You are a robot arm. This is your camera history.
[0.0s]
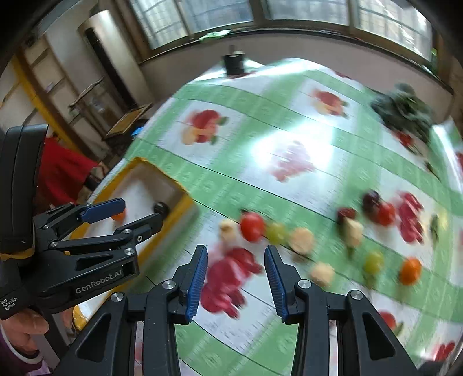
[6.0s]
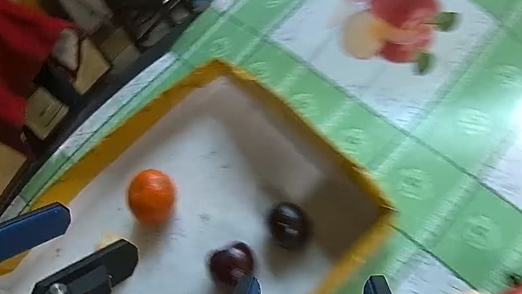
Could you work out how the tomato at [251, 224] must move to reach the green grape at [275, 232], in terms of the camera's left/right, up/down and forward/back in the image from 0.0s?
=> Right by 2.7 centimeters, then down by 1.0 centimeters, then back by 0.5 centimeters
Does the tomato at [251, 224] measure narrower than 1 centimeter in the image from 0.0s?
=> No
